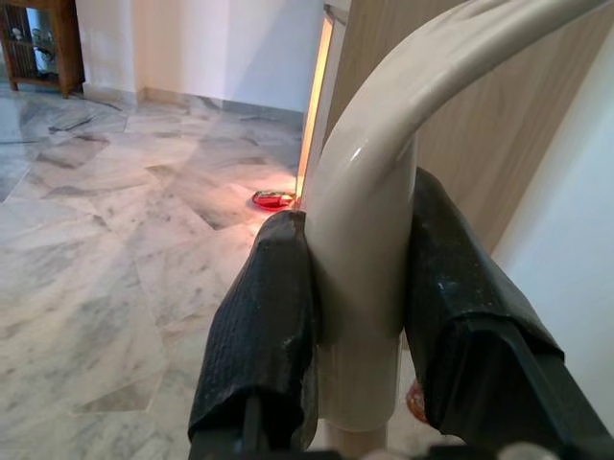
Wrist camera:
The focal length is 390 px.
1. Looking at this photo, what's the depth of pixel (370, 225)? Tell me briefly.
I'd estimate 6.6 cm.
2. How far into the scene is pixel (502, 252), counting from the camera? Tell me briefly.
89.3 cm or so.
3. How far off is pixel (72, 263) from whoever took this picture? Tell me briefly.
It's about 117.7 cm away.
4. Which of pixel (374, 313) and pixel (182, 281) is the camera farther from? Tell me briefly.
I'd go with pixel (182, 281).
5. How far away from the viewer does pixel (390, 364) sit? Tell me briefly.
The depth is 9.1 cm.
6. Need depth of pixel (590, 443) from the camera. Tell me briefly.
9.1 cm from the camera.
